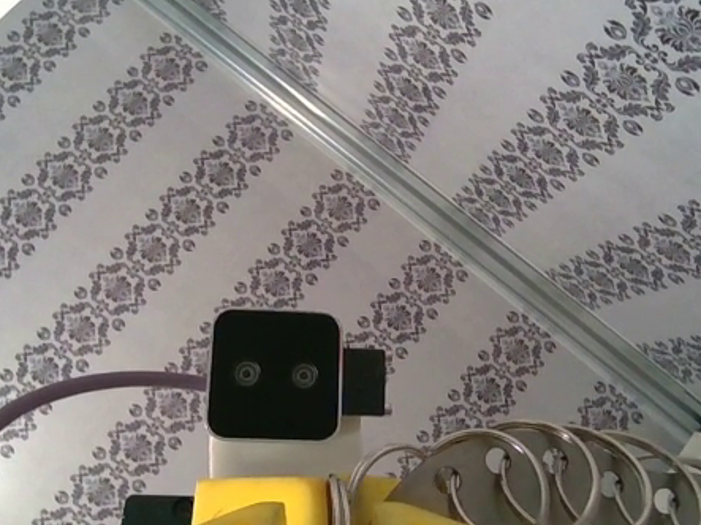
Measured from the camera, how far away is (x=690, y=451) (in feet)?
2.20

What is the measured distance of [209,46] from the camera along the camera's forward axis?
758 mm

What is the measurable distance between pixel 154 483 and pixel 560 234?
50.6cm

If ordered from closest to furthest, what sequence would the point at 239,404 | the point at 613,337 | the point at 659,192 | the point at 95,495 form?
1. the point at 239,404
2. the point at 659,192
3. the point at 95,495
4. the point at 613,337

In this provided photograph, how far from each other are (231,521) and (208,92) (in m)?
0.74

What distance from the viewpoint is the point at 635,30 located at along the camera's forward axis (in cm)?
38.9

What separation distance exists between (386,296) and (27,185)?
0.44m

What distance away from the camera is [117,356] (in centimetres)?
68.5

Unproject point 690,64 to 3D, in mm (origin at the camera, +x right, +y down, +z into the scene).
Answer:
(202, -117, 381)

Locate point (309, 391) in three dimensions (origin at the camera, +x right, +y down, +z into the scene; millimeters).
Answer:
(-13, 41, 195)

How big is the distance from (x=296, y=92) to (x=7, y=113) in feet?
1.12

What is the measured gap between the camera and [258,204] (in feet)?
2.43

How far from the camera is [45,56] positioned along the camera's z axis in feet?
2.44

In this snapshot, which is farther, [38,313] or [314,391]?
[38,313]

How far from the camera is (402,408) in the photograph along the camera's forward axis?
711 millimetres

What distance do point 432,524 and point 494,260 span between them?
0.68m

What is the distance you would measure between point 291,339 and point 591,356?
625 mm

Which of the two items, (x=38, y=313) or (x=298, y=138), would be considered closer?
(x=38, y=313)

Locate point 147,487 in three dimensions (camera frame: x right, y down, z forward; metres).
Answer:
(-0.223, 0.248, 0.661)

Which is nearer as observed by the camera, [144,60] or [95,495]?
[95,495]

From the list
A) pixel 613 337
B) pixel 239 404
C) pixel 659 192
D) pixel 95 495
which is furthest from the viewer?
pixel 613 337

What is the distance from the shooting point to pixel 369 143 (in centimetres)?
74.1

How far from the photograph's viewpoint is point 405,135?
681 mm
